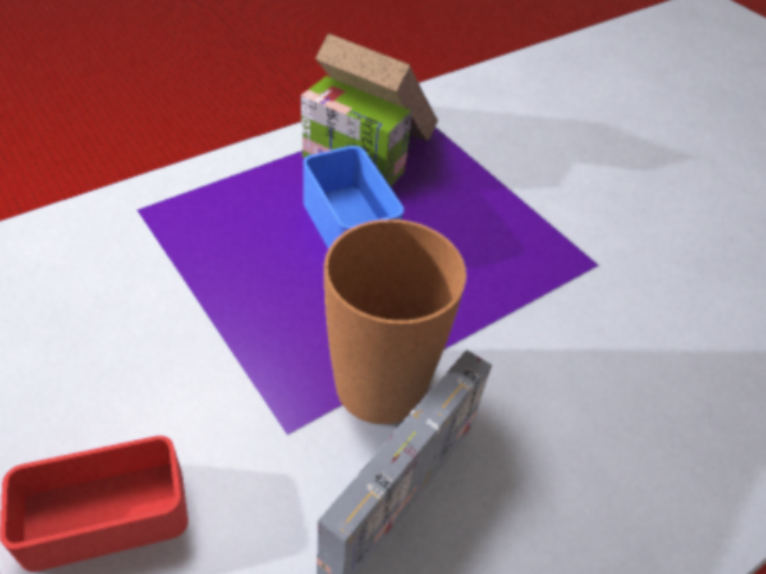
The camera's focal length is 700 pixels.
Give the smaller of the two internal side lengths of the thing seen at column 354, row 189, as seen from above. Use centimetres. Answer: ~5 cm
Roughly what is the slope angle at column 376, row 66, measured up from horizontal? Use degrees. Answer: ~38°
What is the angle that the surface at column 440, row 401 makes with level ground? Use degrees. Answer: ~0°
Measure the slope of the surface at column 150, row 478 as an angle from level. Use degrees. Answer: ~1°
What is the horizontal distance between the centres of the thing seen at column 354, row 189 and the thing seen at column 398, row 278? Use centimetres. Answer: ~16 cm
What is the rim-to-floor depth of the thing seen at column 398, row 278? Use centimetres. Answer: ~12 cm
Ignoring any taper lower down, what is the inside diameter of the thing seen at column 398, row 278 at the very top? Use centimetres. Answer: ~8 cm
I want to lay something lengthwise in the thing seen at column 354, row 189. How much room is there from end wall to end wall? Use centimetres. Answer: ~9 cm
